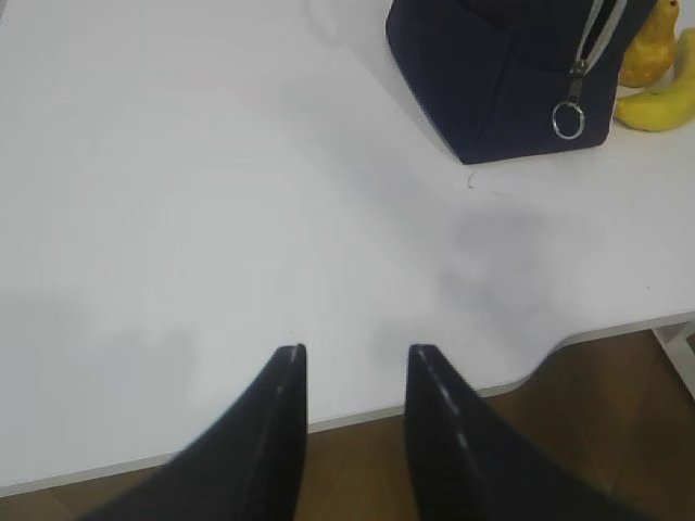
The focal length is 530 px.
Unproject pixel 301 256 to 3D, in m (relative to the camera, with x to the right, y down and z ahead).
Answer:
(-0.030, 0.009, 0.345)

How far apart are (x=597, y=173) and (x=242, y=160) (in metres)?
0.263

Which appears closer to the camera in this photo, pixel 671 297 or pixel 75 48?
pixel 671 297

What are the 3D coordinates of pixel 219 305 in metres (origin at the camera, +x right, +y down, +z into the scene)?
(-0.077, 0.038, 0.323)

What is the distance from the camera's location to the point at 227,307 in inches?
12.68

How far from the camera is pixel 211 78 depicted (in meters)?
0.444

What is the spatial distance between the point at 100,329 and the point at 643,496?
3.614 feet

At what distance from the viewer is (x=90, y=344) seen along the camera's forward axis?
12.02 inches

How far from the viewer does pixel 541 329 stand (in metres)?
0.323

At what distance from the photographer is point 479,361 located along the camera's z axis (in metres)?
0.310

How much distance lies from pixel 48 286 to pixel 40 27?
0.277 meters

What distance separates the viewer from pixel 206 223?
0.358m

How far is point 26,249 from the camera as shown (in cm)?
34.1

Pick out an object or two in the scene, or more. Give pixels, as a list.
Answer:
- curved cut-out [565,342]
- bag [500,77]

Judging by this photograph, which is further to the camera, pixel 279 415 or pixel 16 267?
pixel 16 267

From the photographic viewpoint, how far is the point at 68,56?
1.484 ft

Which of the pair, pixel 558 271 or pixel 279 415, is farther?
pixel 558 271

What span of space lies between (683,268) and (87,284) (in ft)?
1.240
